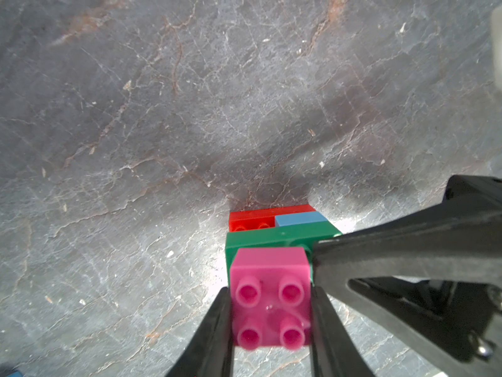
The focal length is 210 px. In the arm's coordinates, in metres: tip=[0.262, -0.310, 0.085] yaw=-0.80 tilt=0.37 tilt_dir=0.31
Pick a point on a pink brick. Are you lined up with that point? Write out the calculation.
Pink brick: pixel (269, 271)
Spot straight below the gripper: (268, 302)
Gap right in the image ≈ -0.002 m
Gap up in the image ≈ 0.020 m
Image right, in the arm's axes = (cos(yaw), sin(yaw)) = (cos(-0.80), sin(-0.80)) = (0.697, -0.717)
Image up, in the arm's axes = (-sin(yaw), cos(yaw)) = (0.717, 0.697)
Move = gap right × image right + gap up × image up = -0.002 × (0.697, -0.717) + 0.020 × (0.717, 0.697) = (0.013, 0.015) m
Goal = tip + move = (0.262, -0.310) + (0.013, 0.015) = (0.275, -0.295) m
Distance to move = √(0.013² + 0.015²) = 0.01985 m
Lined up (within 0.02 m)? 0.01985 < 0.02, so yes
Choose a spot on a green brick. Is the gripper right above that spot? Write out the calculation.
Green brick: pixel (300, 234)
Spot straight below the gripper: (268, 302)
Gap right in the image ≈ 0.021 m
Gap up in the image ≈ 0.022 m
Image right, in the arm's axes = (cos(yaw), sin(yaw)) = (cos(-0.80), sin(-0.80)) = (0.697, -0.717)
Image up, in the arm's axes = (-sin(yaw), cos(yaw)) = (0.717, 0.697)
Move = gap right × image right + gap up × image up = 0.021 × (0.697, -0.717) + 0.022 × (0.717, 0.697) = (0.030, 0.000) m
Goal = tip + move = (0.262, -0.310) + (0.030, 0.000) = (0.292, -0.310) m
Distance to move = √(0.030² + 0.000²) = 0.030 m
Lined up (within 0.02 m)? 0.030 ≥ 0.02, so no
